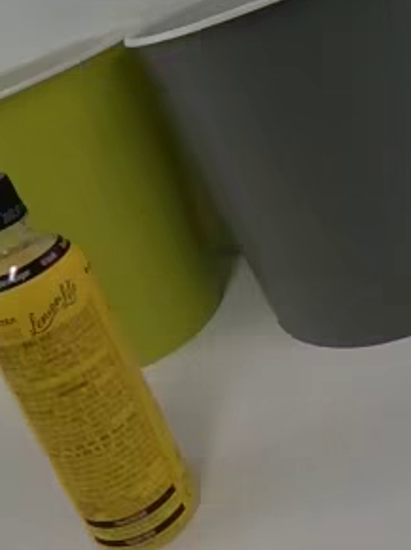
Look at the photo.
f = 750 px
- So how far is the yellow bottle located at (74,384) from the gray bin located at (343,158)? Measure in millimeters.
- 194 millimeters
- So how far is the surface at (277,435) from the surface at (27,14)? Measure in millimeters.
- 409 millimeters
- So how far is the surface at (103,101) from the surface at (57,531)? Measure in millimeters.
- 269 millimeters
- So how far is the surface at (364,150) from the surface at (277,63)? Measure in millimeters.
- 72 millimeters
- the gray bin located at (343,158) further than 200 millimeters from cam
- yes
- distance camera the yellow bottle located at (74,384)
Measure in millimeters.
- 352 millimeters
- Estimate how far from the lens the surface at (277,63) is. Measure in millimeters.
- 389 millimeters
- how far away is the surface at (57,531) from the camera in this shot
Measure in millimeters.
- 439 millimeters
